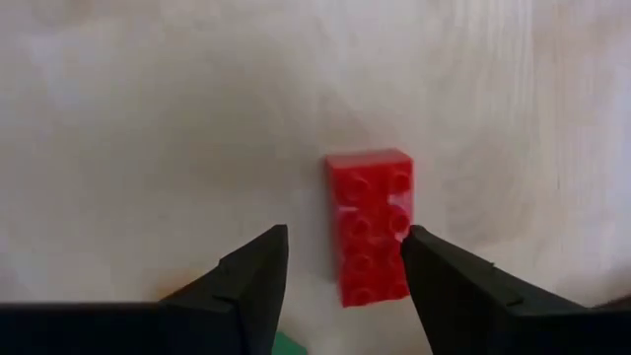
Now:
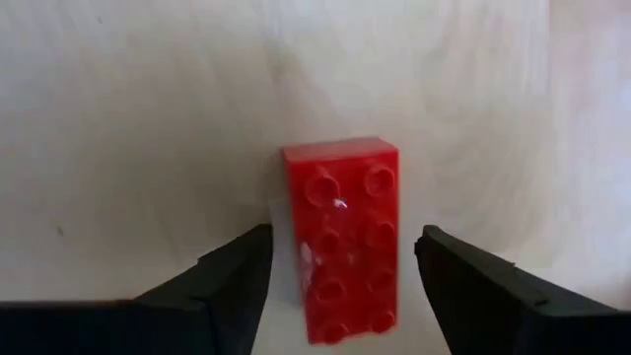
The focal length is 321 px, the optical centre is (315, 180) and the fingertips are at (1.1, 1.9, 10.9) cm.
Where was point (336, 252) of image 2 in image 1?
[366, 235]
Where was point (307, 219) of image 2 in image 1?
[344, 210]
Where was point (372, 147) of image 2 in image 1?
[393, 158]
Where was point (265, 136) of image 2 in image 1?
[313, 146]
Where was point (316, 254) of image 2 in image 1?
[351, 237]
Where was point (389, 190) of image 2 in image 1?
[406, 190]
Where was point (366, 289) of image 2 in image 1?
[388, 264]
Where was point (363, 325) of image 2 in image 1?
[385, 293]
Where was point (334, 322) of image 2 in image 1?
[364, 286]
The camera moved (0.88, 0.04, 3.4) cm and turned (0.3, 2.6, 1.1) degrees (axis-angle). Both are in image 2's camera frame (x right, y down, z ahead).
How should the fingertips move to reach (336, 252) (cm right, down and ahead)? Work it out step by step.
Match in image 1: (366, 235)
Lens distortion: small
Corrected for the turn = (366, 235) rotated by (-0.3, -2.6, -1.1) degrees = (352, 236)
Disparity in x = 352 − 336 = 16 px
Pixels from centre = 352 − 315 = 37 px
Depth = (focal length × move right − pixels from centre × move ahead) / disparity = (321 × 0.88 − 37 × 3.4) / 16 = (282.48 − 125.8) / 16 = 156.68 / 16 = 9.8 cm
Right of the camera = (x − centre x) × depth / focal length = (336 − 315) × 9.8 / 321 = 0.6 cm
Down from the camera = (y − centre y) × depth / focal length = (252 − 180) × 9.8 / 321 = 2.2 cm
Offset = (right, down, depth) − fingertips = (0.6, 2.2, 9.8) − (1.1, 1.9, 10.9) = (-0.5, 0.3, -1.1) cm
Is that point where the fingertips would close? yes
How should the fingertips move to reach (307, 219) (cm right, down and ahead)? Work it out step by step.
Match in image 1: (344, 210)
Lens distortion: small
Corrected for the turn = (344, 210) rotated by (-0.3, -2.6, -1.1) degrees = (330, 211)
Disparity in x = 330 − 307 = 23 px
Pixels from centre = 330 − 315 = 15 px
Depth = (focal length × move right − pixels from centre × move ahead) / disparity = (321 × 0.88 − 15 × 3.4) / 23 = (282.48 − 51) / 23 = 231.48 / 23 = 10.1 cm
Right of the camera = (x − centre x) × depth / focal length = (307 − 315) × 10.1 / 321 = -0.3 cm
Down from the camera = (y − centre y) × depth / focal length = (219 − 180) × 10.1 / 321 = 1.2 cm
Offset = (right, down, depth) − fingertips = (-0.3, 1.2, 10.1) − (1.1, 1.9, 10.9) = (-1.4, -0.7, -0.8) cm
Is that point where the fingertips would close? yes
